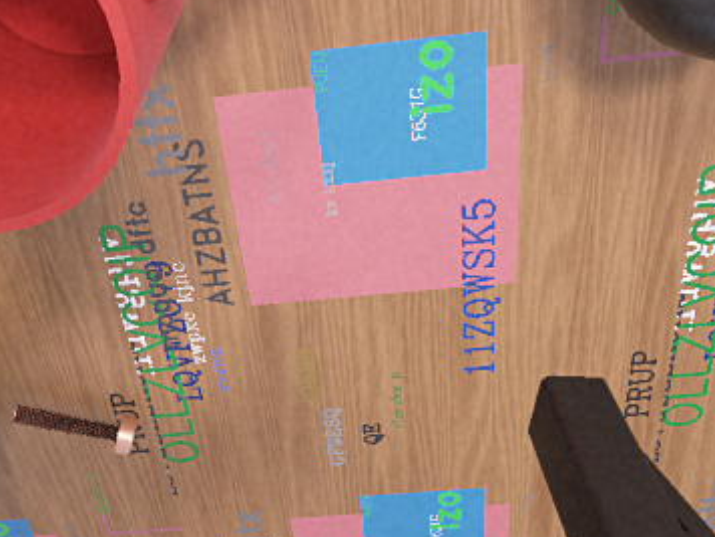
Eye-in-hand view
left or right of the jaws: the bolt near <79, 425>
left
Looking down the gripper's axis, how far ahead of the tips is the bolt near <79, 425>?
15.2 cm
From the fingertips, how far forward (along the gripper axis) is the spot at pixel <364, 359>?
15.8 cm
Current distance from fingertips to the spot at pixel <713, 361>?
26.5 cm
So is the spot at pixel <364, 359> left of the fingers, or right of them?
right
